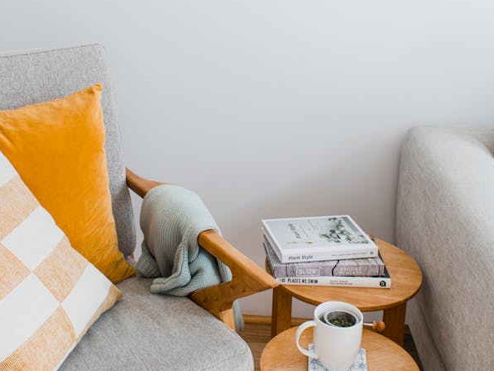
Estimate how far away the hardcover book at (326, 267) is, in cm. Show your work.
Endpoints: (266, 260), (389, 276)
Physical size ≈ 26.0 cm
Size in pixels = √((389 − 266)² + (276 − 260)²) = 124 px
Focal length ≈ 720 px
Distance = focal length × physical size / size in pixels = 720 × 26.0 / 124 = 151.0 cm
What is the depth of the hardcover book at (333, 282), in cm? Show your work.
Endpoints: (275, 281), (391, 283)
Physical size ≈ 24.1 cm
Size in pixels = √((391 − 275)² + (283 − 281)²) = 116 px
Distance = focal length × physical size / size in pixels = 720 × 24.1 / 116 = 149.6 cm
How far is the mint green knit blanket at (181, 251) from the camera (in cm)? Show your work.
Endpoints: (182, 187), (182, 296)
Physical size ≈ 22.1 cm
Size in pixels = 296 − 187 = 109 px
Distance = focal length × physical size / size in pixels = 720 × 22.1 / 109 = 146.0 cm
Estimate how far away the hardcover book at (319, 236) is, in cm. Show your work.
Endpoints: (267, 241), (369, 236)
Physical size ≈ 22.4 cm
Size in pixels = √((369 − 267)² + (241 − 236)²) = 102 px
Distance = focal length × physical size / size in pixels = 720 × 22.4 / 102 = 158.1 cm
